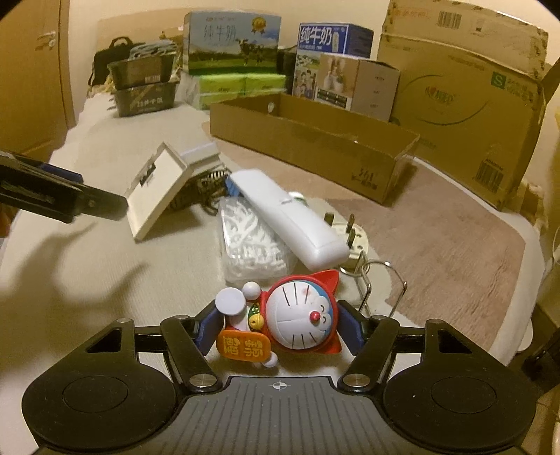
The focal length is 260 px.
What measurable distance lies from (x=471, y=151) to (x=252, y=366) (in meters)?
0.530

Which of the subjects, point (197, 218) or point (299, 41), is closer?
point (197, 218)

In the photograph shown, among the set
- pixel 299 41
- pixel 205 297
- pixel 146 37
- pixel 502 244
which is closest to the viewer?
pixel 205 297

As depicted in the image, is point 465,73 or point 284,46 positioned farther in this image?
point 284,46

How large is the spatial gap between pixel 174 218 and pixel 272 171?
162 mm

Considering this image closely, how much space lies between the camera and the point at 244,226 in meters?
0.223

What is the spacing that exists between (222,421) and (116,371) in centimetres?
3.2

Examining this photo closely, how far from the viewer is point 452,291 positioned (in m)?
0.219

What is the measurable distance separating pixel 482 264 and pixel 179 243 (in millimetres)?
350

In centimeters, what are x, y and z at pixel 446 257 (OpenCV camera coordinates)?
(19.3, 1.8, 25.9)

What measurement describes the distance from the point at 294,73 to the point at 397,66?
35.7 centimetres

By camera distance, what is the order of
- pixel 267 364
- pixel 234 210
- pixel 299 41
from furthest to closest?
pixel 299 41
pixel 234 210
pixel 267 364

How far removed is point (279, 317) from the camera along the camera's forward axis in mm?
116

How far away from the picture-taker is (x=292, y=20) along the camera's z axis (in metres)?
1.407

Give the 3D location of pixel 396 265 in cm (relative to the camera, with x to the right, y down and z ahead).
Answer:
(11.7, 2.3, 24.4)

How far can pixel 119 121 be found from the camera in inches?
21.96

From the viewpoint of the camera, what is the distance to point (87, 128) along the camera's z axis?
52.3cm

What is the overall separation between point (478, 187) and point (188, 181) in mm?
517

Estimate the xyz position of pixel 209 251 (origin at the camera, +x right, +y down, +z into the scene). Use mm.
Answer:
(-63, 8, 232)

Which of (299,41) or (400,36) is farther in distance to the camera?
(299,41)

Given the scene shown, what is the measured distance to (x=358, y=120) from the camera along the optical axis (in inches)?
18.81

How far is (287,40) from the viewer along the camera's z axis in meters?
1.551

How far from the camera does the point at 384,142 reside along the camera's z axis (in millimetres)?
469
